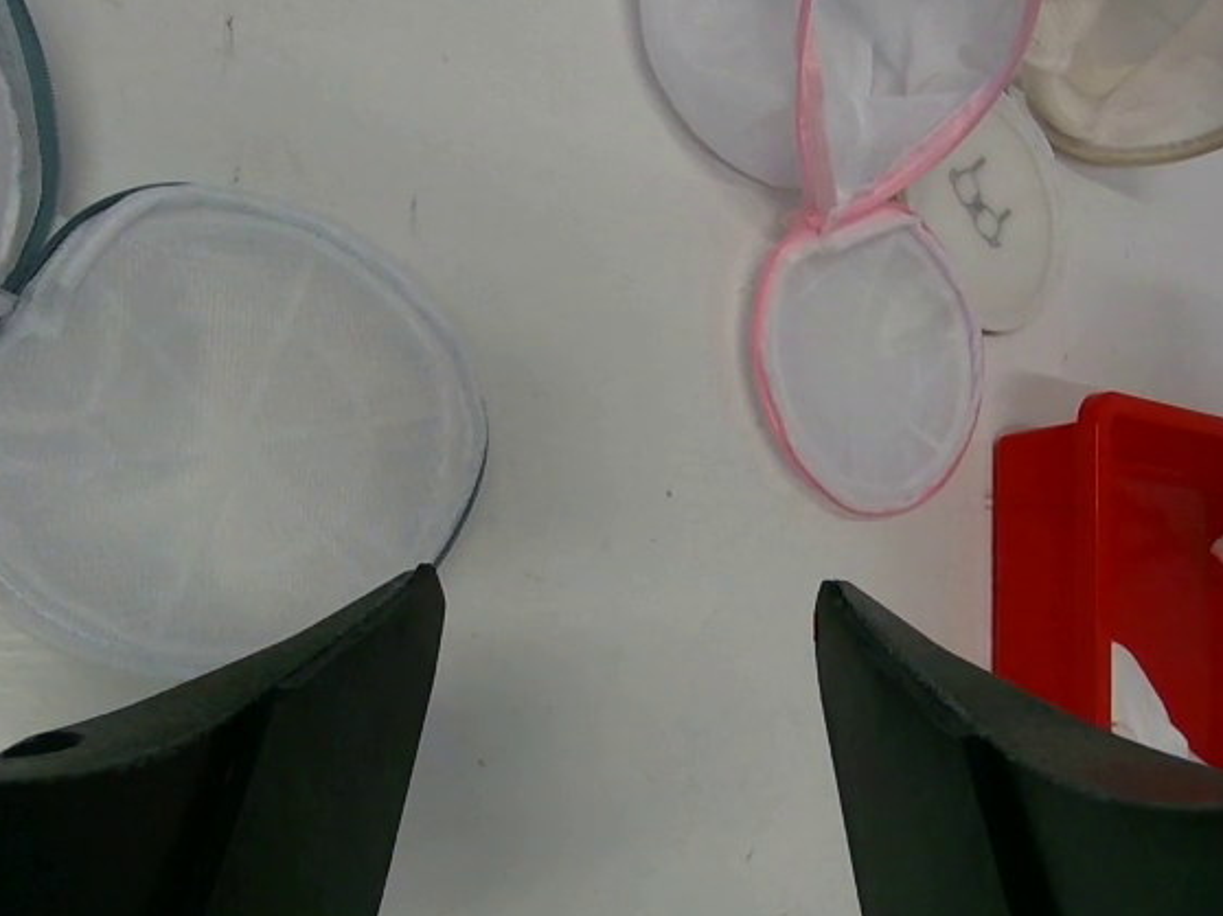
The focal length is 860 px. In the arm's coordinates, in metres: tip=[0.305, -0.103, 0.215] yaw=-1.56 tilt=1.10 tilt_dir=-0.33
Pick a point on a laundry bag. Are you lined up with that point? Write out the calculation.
Laundry bag: pixel (222, 410)
Going straight down, the gripper lands at: (345, 590)
Error right in the image ≈ -0.047 m
Error up in the image ≈ 0.060 m
Image right, in the arm's axes = (cos(yaw), sin(yaw)) = (cos(-1.56), sin(-1.56)) = (0.011, -1.000)
Image up, in the arm's axes = (-sin(yaw), cos(yaw)) = (1.000, 0.011)
Move = error right × image right + error up × image up = -0.047 × (0.011, -1.000) + 0.060 × (1.000, 0.011) = (0.059, 0.048) m
Goal = tip + move = (0.305, -0.103) + (0.059, 0.048) = (0.364, -0.055) m
Length of the move = √(0.059² + 0.048²) = 0.076 m
Lined up (within 0.02 m)? 0.076 ≥ 0.02, so no
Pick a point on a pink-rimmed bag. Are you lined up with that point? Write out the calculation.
Pink-rimmed bag: pixel (831, 79)
Going straight down, the gripper lands at: (345, 590)
Error right in the image ≈ 0.166 m
Error up in the image ≈ 0.218 m
Image right, in the arm's axes = (cos(yaw), sin(yaw)) = (cos(-1.56), sin(-1.56)) = (0.011, -1.000)
Image up, in the arm's axes = (-sin(yaw), cos(yaw)) = (1.000, 0.011)
Move = error right × image right + error up × image up = 0.166 × (0.011, -1.000) + 0.218 × (1.000, 0.011) = (0.220, -0.164) m
Goal = tip + move = (0.305, -0.103) + (0.220, -0.164) = (0.525, -0.267) m
Length of the move = √(0.220² + (-0.164)²) = 0.274 m
Lined up (within 0.02 m)? 0.274 ≥ 0.02, so no
